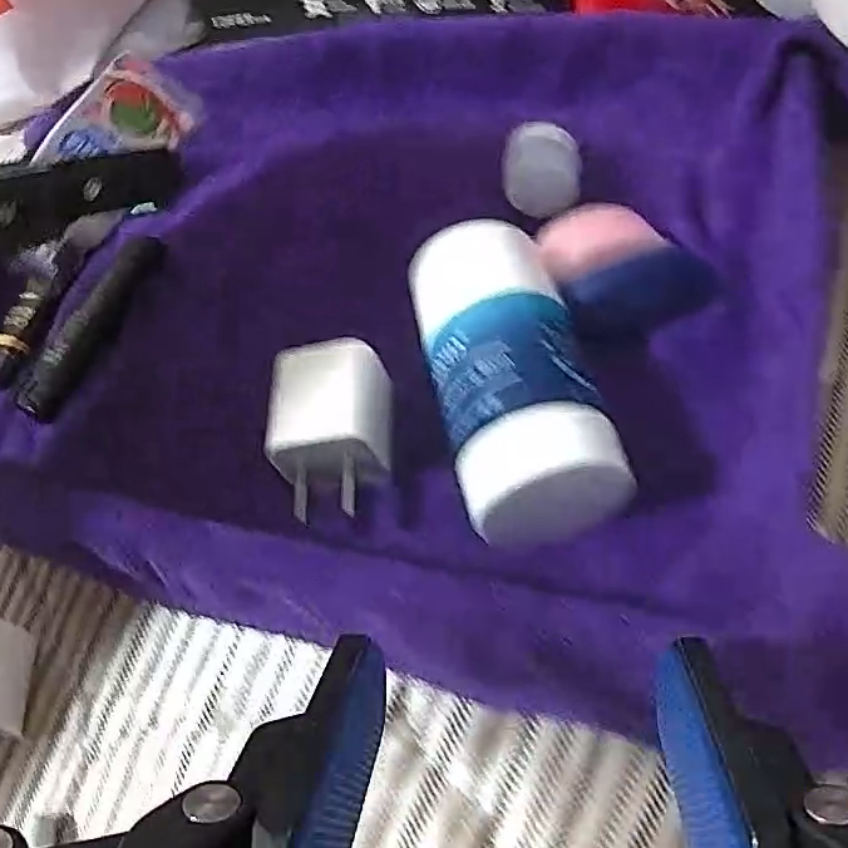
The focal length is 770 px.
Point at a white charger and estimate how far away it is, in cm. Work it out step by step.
Pixel: (334, 397)
Edges: (267, 429), (390, 429)
Apparent size = 390 - 267 = 123 px
Real size ≈ 3.0 cm
Depth = focal length * real size / apparent size = 770 * 3.0 / 123 = 18.8 cm
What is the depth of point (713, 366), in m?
0.19
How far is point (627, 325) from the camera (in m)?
0.20
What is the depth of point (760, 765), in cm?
8.3
